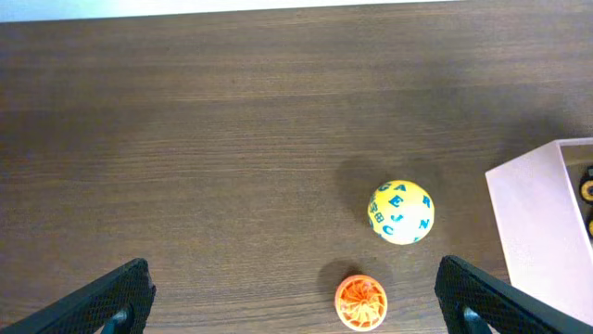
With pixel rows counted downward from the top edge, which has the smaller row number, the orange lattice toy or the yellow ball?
The yellow ball.

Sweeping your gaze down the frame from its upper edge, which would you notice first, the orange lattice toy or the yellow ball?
The yellow ball.

